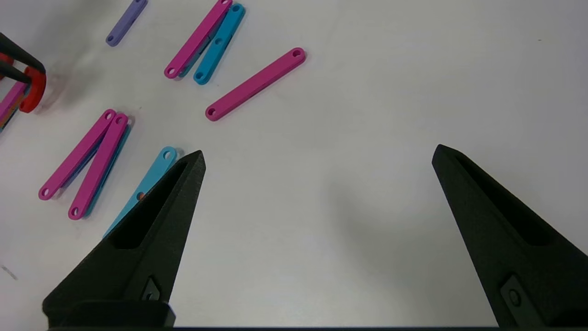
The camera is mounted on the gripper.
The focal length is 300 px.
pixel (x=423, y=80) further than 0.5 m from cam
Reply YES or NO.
NO
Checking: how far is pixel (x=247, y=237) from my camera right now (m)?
Pixel (x=247, y=237) sits about 0.275 m away.
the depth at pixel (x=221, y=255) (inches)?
About 10.8 in from the camera.
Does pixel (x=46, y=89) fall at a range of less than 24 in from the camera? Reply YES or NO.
YES
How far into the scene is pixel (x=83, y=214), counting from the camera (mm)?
About 323 mm from the camera.
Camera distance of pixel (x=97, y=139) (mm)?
Its depth is about 351 mm.
